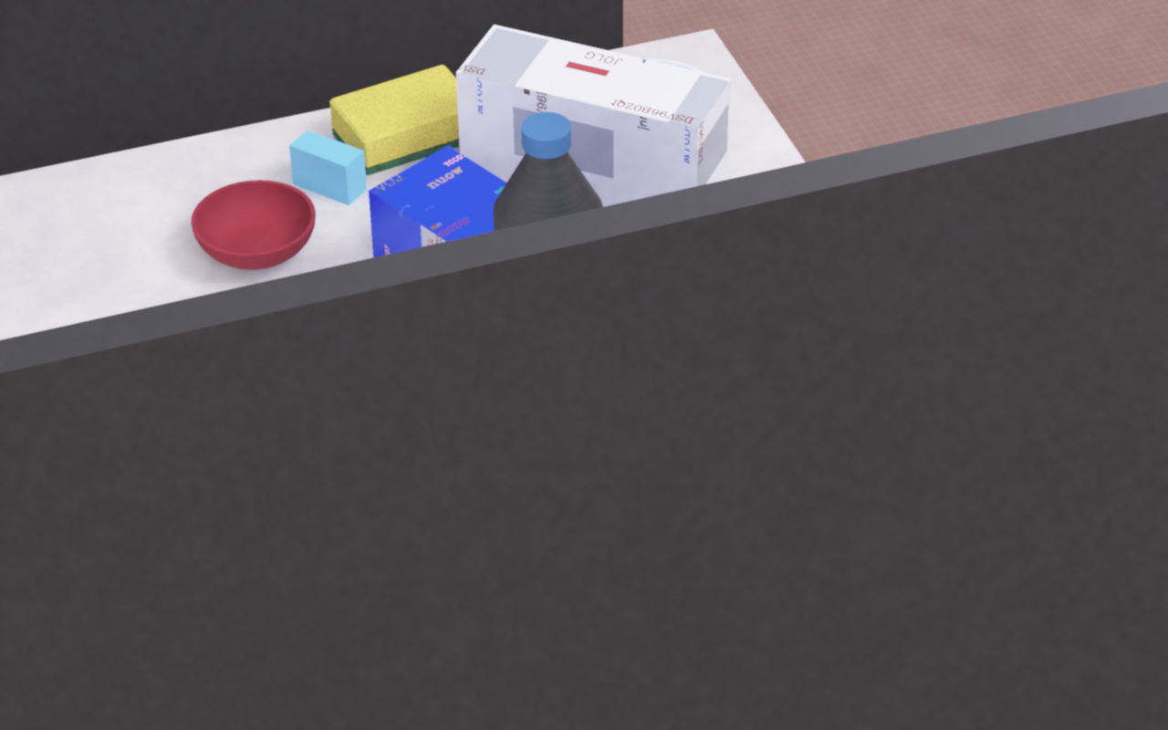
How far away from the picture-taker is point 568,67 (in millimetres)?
1936

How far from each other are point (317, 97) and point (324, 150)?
1.246 feet

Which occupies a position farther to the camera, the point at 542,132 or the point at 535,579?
the point at 542,132

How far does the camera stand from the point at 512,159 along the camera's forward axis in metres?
1.962

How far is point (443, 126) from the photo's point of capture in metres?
2.022

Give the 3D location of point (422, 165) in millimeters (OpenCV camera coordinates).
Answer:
(-108, -133, 1898)

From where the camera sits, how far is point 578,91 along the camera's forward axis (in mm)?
1914

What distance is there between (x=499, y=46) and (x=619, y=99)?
104mm

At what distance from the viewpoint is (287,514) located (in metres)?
1.193

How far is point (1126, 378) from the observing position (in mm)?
1318

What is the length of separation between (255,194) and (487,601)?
758 mm

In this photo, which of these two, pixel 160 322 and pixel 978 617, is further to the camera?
pixel 978 617

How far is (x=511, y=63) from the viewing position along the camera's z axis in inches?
76.38

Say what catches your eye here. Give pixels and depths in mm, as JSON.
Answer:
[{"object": "sponge", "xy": [400, 119], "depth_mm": 2014}, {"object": "bowl", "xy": [254, 224], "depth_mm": 1967}]

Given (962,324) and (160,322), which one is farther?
(962,324)

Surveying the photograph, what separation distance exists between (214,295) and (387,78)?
1251mm

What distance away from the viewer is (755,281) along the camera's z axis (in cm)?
120.1

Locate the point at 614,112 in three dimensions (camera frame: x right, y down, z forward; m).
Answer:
(0.020, -0.168, 1.901)
